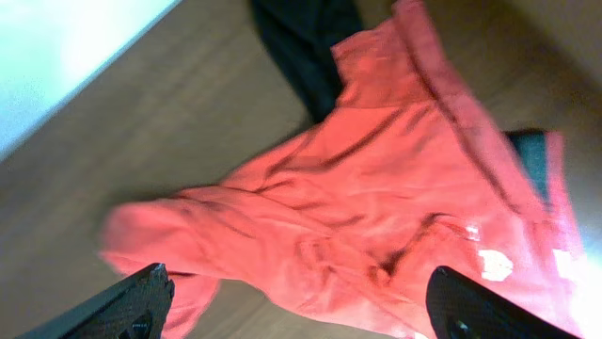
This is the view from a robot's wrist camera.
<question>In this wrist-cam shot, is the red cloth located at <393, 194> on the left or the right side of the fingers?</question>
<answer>right</answer>
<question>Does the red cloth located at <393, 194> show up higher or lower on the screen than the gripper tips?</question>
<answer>higher</answer>
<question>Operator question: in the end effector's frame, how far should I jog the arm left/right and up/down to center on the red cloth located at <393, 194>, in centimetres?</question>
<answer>11.7 cm to the right, 11.5 cm down</answer>
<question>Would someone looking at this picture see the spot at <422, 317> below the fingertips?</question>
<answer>yes</answer>
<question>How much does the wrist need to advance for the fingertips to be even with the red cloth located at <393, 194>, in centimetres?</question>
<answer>about 26.1 cm</answer>
